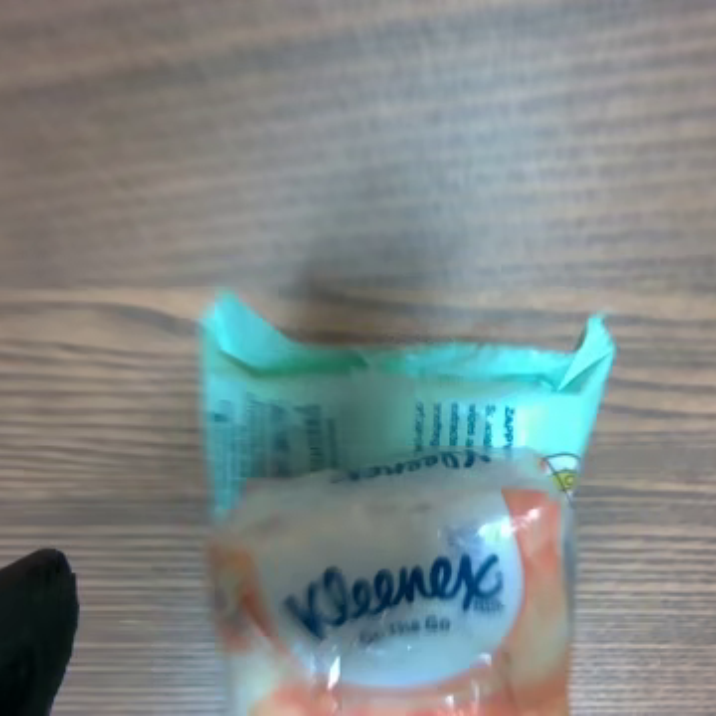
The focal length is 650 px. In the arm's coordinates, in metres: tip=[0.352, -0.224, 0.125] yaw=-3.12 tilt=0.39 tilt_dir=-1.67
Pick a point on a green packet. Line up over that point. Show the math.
Green packet: pixel (315, 408)
Spot straight below the gripper: (402, 588)
Error right in the image ≈ -0.014 m
Error up in the image ≈ 0.024 m
Image right, in the arm's axes = (cos(yaw), sin(yaw)) = (cos(-3.12), sin(-3.12)) = (-1.000, -0.022)
Image up, in the arm's axes = (-sin(yaw), cos(yaw)) = (0.022, -1.000)
Move = error right * image right + error up * image up = -0.014 * (-1.000, -0.022) + 0.024 * (0.022, -1.000) = (0.015, -0.024) m
Goal = tip + move = (0.352, -0.224) + (0.015, -0.024) = (0.367, -0.248) m
Distance to move = sqrt(0.015^2 + (-0.024)^2) = 0.028 m
Lined up before the move (within 0.02 m)? 0.028 >= 0.02, so no
